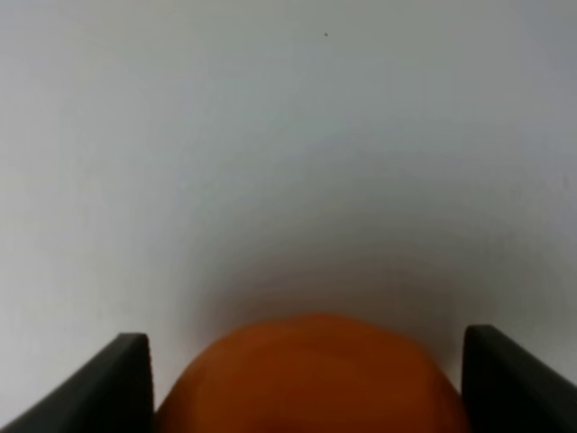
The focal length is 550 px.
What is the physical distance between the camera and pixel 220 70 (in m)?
0.133

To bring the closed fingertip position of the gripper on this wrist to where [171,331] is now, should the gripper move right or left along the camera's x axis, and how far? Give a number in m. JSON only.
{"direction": "left", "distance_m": 0.034}

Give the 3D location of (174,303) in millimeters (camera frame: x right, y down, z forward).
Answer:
(-30, 22, 144)

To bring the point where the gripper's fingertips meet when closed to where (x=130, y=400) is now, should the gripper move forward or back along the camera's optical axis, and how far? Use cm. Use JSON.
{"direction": "back", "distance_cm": 2.4}

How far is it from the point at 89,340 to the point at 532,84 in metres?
0.129

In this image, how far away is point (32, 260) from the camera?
144 millimetres

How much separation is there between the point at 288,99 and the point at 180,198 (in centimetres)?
3.7

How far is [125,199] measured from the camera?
0.141 metres

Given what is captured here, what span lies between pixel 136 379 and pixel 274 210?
2.15 inches

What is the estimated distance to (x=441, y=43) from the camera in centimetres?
13.2

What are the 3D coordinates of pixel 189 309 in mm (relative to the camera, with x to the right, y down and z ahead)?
(-26, 24, 144)

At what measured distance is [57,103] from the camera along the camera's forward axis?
13.8cm

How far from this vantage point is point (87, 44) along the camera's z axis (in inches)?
5.30

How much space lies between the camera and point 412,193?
0.447 ft

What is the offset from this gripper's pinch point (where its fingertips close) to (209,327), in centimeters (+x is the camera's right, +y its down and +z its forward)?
(-2.4, -0.2, 2.3)

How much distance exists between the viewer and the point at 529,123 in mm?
134

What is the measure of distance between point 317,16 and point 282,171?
38 mm

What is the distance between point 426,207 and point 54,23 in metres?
0.102

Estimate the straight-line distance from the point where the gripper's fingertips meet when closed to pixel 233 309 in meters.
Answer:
0.029

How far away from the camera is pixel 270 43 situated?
0.132 m

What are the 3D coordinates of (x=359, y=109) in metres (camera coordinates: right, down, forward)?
(0.017, -0.026, 0.133)

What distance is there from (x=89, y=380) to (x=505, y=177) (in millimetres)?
103
